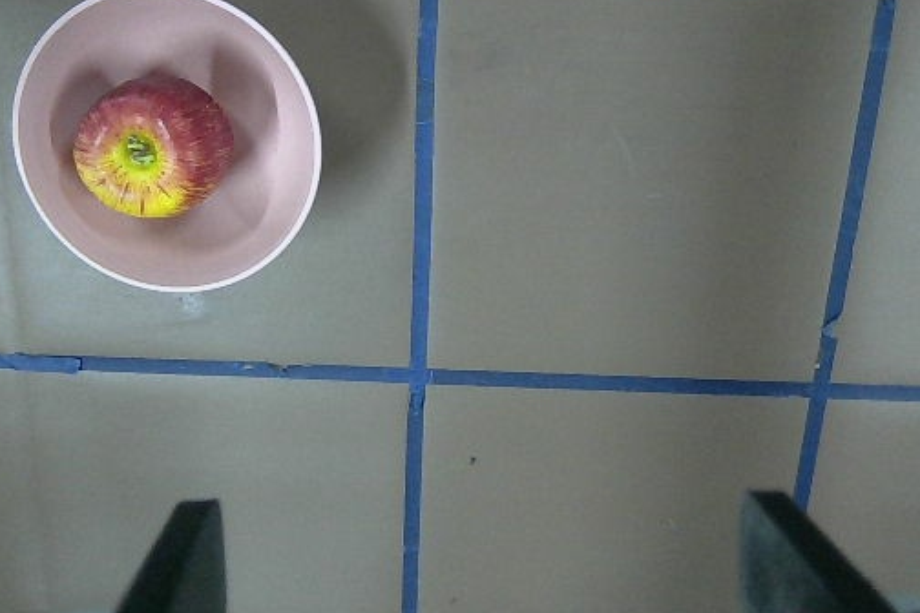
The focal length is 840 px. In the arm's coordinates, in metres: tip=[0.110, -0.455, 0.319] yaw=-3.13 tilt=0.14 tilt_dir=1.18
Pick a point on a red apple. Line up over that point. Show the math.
Red apple: at (156, 141)
Where the gripper would land: (466, 188)
Error right in the image ≈ -0.149 m
Error up in the image ≈ 0.038 m
Image right, in the arm's axes = (cos(yaw), sin(yaw)) = (cos(-3.13), sin(-3.13)) = (-1.000, -0.012)
Image up, in the arm's axes = (-sin(yaw), cos(yaw)) = (0.012, -1.000)
Move = error right × image right + error up × image up = -0.149 × (-1.000, -0.012) + 0.038 × (0.012, -1.000) = (0.149, -0.036) m
New position = tip + move = (0.110, -0.455) + (0.149, -0.036) = (0.259, -0.491) m
Length of the move = √(0.149² + (-0.036)²) = 0.153 m
Lined up to begin with (within 0.02 m)? 0.153 ≥ 0.02, so no
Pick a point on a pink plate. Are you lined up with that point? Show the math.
Pink plate: at (130, 31)
Where the gripper would land: (466, 188)
Error right in the image ≈ -0.171 m
Error up in the image ≈ 0.089 m
Image right, in the arm's axes = (cos(yaw), sin(yaw)) = (cos(-3.13), sin(-3.13)) = (-1.000, -0.012)
Image up, in the arm's axes = (-sin(yaw), cos(yaw)) = (0.012, -1.000)
Move = error right × image right + error up × image up = -0.171 × (-1.000, -0.012) + 0.089 × (0.012, -1.000) = (0.172, -0.087) m
New position = tip + move = (0.110, -0.455) + (0.172, -0.087) = (0.282, -0.542) m
Length of the move = √(0.172² + (-0.087)²) = 0.193 m
Lined up (within 0.02 m)? 0.193 ≥ 0.02, so no
